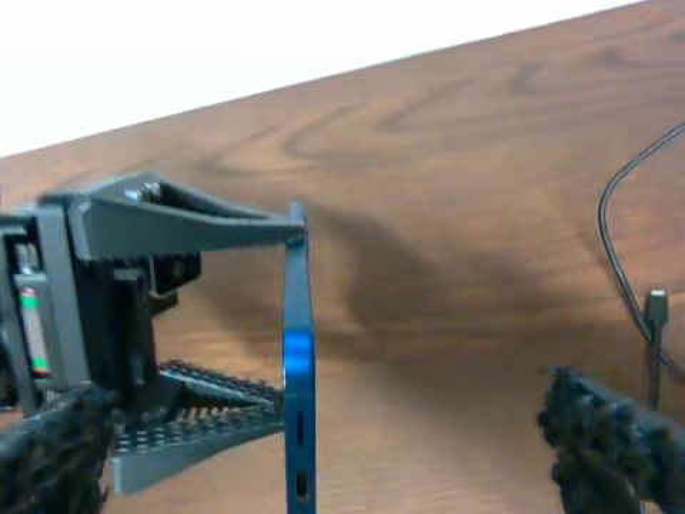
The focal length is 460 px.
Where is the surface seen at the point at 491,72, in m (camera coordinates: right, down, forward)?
(0.159, -0.198, 0.502)

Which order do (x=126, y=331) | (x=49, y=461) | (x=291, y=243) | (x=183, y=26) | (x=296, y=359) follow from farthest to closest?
(x=183, y=26) → (x=126, y=331) → (x=291, y=243) → (x=296, y=359) → (x=49, y=461)

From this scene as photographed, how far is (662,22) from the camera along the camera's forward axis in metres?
0.500

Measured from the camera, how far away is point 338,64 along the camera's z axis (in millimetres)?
520

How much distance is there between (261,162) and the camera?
48.4 centimetres

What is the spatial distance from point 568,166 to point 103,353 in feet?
1.322

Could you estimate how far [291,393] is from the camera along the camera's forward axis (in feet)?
0.340

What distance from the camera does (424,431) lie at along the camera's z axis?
0.320 metres

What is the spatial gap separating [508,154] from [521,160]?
1.3 cm

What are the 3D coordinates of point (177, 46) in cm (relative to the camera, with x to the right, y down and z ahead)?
(-17.1, -21.8, 46.8)

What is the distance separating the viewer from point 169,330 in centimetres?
39.4

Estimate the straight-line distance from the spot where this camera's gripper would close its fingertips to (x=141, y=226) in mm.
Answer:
87

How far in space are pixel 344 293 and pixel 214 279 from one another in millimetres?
121

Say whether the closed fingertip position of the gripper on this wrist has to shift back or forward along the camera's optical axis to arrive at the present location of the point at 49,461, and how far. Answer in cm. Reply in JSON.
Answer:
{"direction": "back", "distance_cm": 2.7}

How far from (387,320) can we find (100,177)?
368 millimetres

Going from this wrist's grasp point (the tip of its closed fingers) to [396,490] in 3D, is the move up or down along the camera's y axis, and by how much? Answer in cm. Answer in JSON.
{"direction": "down", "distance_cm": 11.8}

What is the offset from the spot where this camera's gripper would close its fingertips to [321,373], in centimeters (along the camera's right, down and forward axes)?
(-1.0, 5.4, 25.8)

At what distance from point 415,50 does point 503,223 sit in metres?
0.247

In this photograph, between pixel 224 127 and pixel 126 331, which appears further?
pixel 224 127

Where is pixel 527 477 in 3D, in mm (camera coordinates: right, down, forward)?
(116, 138, 297)

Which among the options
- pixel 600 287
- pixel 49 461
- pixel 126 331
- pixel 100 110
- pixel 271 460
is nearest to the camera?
pixel 49 461

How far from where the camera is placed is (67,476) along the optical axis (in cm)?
7.2

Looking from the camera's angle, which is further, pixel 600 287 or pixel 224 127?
pixel 224 127

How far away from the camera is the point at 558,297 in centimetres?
35.7

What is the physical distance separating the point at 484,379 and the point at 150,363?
229 millimetres

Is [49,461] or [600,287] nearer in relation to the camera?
[49,461]

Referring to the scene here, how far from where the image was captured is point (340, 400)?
34.0 cm
